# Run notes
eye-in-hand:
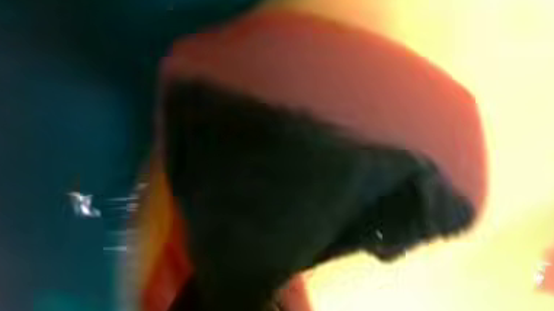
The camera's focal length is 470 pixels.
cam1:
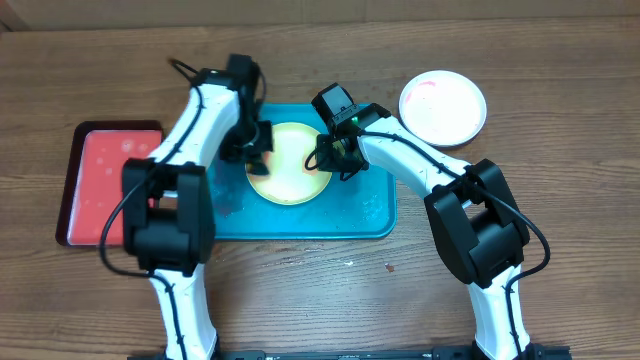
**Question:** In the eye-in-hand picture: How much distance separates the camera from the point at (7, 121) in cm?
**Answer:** 10.0 centimeters.

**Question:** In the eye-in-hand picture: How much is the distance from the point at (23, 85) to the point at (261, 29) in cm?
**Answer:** 5.3 centimeters.

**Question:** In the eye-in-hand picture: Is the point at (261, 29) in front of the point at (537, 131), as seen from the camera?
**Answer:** Yes.

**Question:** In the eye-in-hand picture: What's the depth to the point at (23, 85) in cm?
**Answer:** 9.7 centimeters.

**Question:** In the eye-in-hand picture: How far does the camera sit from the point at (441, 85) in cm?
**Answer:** 10.9 centimeters.

